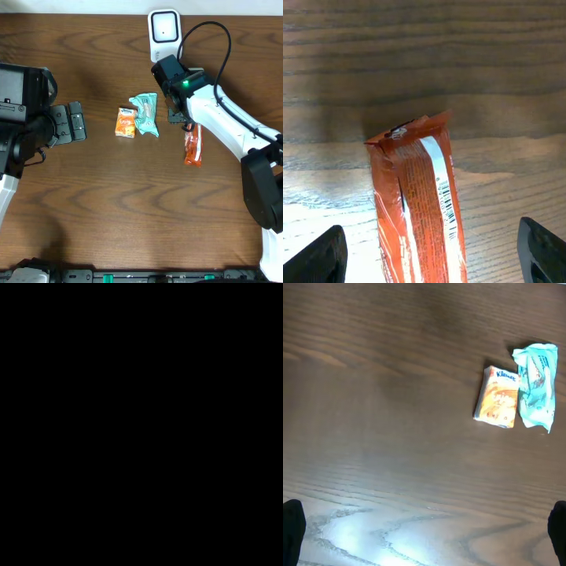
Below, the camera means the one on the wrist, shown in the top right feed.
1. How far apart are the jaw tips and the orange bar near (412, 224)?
About 2.8cm from the orange bar near (412, 224).
